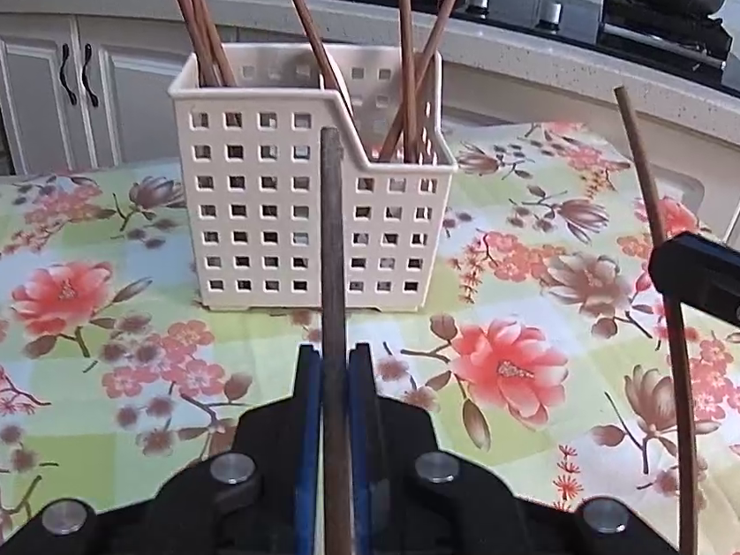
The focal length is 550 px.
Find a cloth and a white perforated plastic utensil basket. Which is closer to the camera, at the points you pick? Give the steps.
Cloth: at (11, 348), depth ≈ 29.5 cm
White perforated plastic utensil basket: at (251, 136), depth ≈ 26.6 cm
Comparison: 26.6 < 29.5
Closer: white perforated plastic utensil basket
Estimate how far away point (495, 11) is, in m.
0.704
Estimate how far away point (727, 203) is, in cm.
56.1
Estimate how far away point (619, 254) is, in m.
0.407
